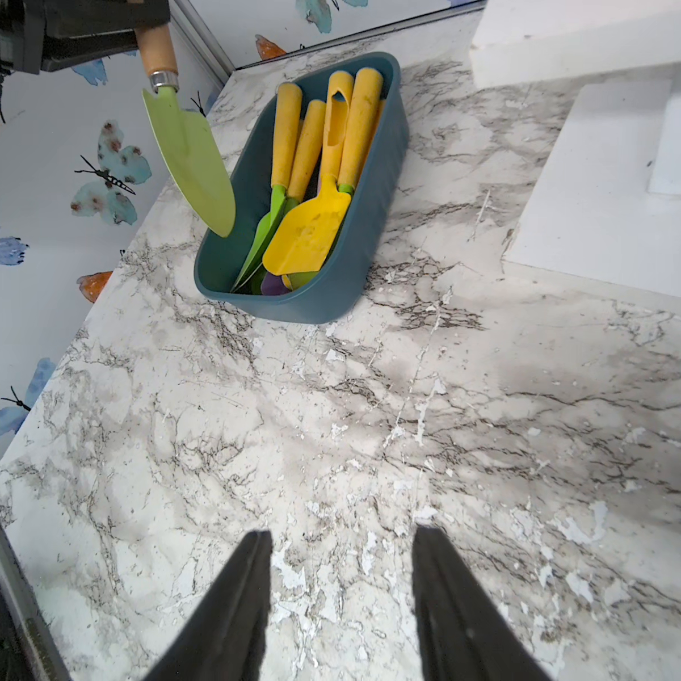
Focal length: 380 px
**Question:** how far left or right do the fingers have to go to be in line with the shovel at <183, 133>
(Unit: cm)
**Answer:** 10 centimeters to the left

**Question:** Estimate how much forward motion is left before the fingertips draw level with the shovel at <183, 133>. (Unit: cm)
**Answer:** 22 centimeters

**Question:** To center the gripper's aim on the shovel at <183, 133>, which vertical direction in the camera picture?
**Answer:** up

